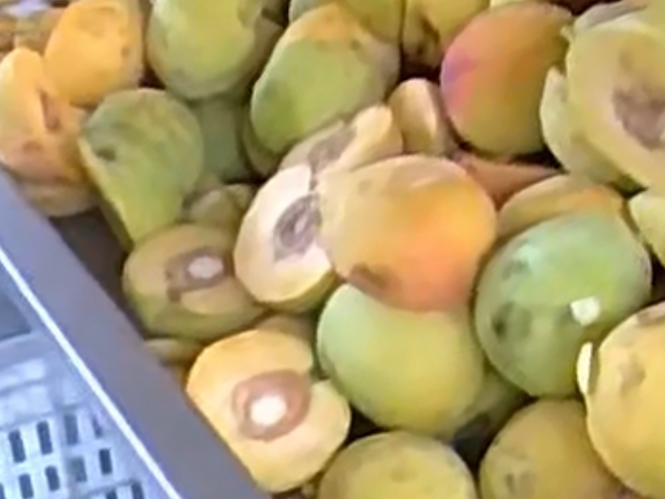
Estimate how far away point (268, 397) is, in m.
0.49
